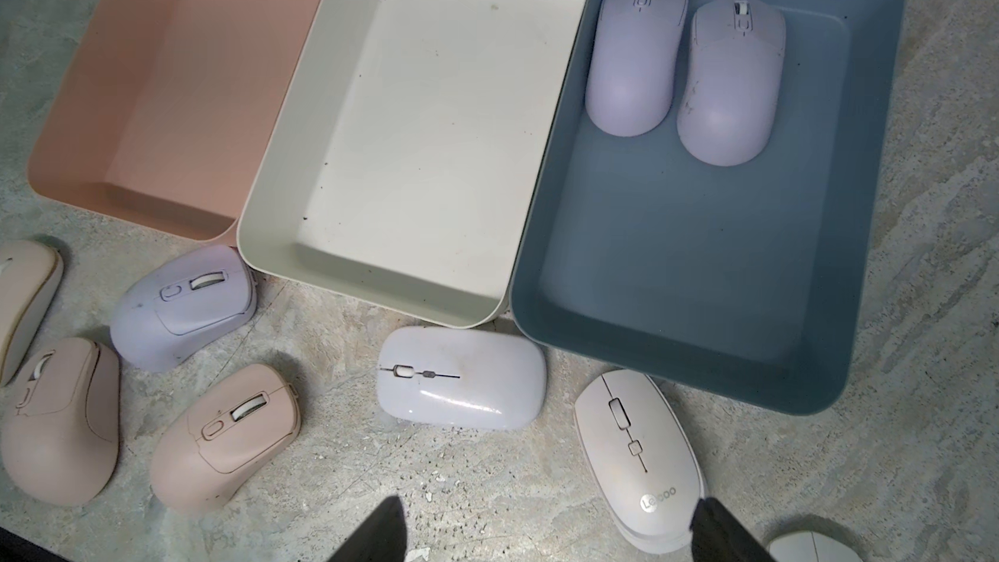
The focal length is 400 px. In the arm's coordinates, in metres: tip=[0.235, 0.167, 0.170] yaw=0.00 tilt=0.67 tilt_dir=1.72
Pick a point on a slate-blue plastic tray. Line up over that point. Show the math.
Slate-blue plastic tray: at (702, 251)
Where the gripper would land: (571, 436)
Error right in the image ≈ 0.089 m
Error up in the image ≈ 0.113 m
Image right, in the arm's axes = (cos(yaw), sin(yaw)) = (cos(0.00), sin(0.00)) = (1.000, 0.000)
Image up, in the arm's axes = (-sin(yaw), cos(yaw)) = (0.000, 1.000)
Move = error right × image right + error up × image up = 0.089 × (1.000, 0.000) + 0.113 × (0.000, 1.000) = (0.089, 0.113) m
New position = tip + move = (0.235, 0.167) + (0.089, 0.113) = (0.324, 0.280) m
Length of the move = √(0.089² + 0.113²) = 0.144 m
Already lined up (within 0.02 m)? 0.144 ≥ 0.02, so no
